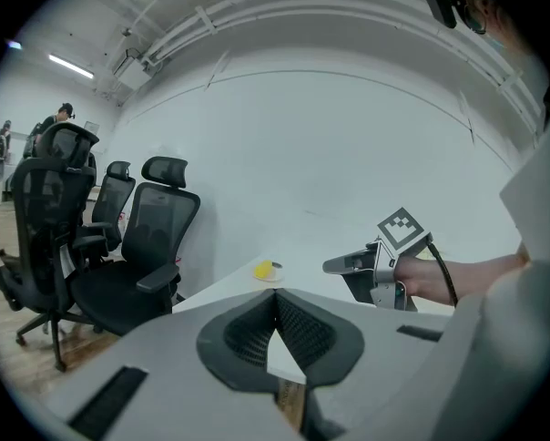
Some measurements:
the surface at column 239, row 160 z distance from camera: 89.5 cm.
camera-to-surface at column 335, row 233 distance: 73.5 cm.
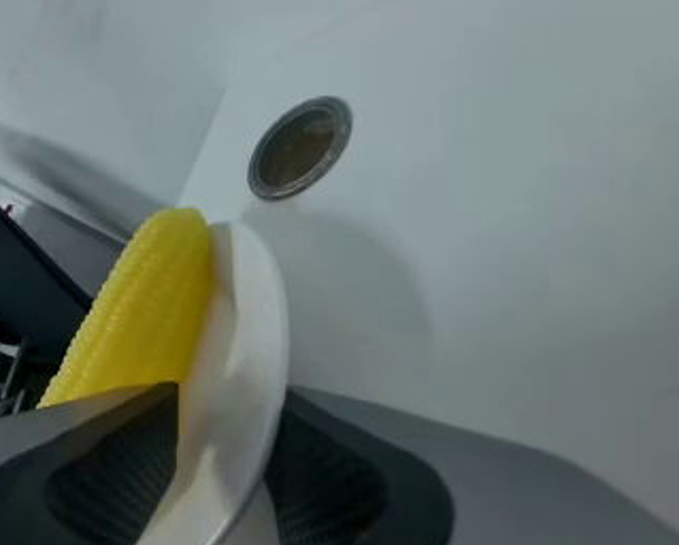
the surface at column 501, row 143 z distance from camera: 11.1 cm.
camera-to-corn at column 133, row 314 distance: 10.2 cm.
